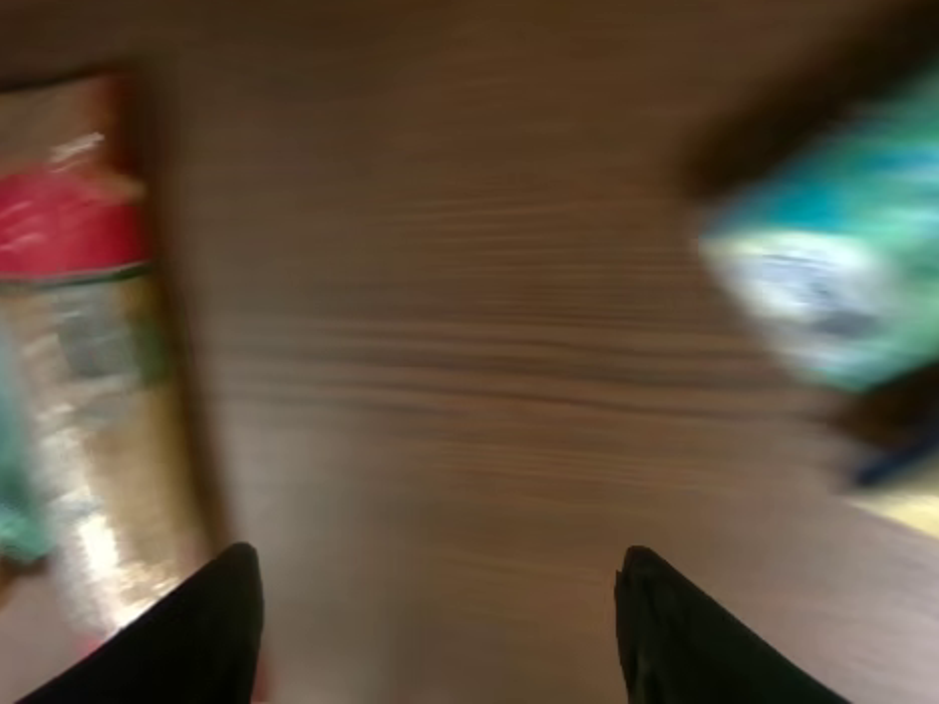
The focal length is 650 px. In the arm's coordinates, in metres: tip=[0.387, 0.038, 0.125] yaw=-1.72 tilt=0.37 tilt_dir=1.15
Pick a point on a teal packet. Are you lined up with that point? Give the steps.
Teal packet: at (897, 249)
Where the gripper would land: (580, 321)
Gap right in the picture ≈ 0.077 m
Gap up in the picture ≈ 0.036 m
Picture right, in the arm's axes = (cos(yaw), sin(yaw)) = (cos(-1.72), sin(-1.72)) = (-0.149, -0.989)
Picture up, in the arm's axes = (-sin(yaw), cos(yaw)) = (0.989, -0.149)
Move = gap right × picture right + gap up × picture up = 0.077 × (-0.149, -0.989) + 0.036 × (0.989, -0.149) = (0.024, -0.082) m
Target = tip + move = (0.387, 0.038) + (0.024, -0.082) = (0.411, -0.044) m
Distance to move = √(0.024² + (-0.082)²) = 0.085 m
Lined up (within 0.02 m)? 0.085 ≥ 0.02, so no
